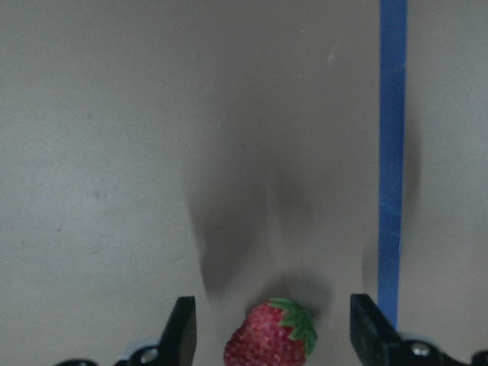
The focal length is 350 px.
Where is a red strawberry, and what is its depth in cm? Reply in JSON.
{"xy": [277, 335], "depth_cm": 14.3}
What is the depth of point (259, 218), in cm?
15.2
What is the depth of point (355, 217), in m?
0.15
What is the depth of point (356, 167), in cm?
14.6
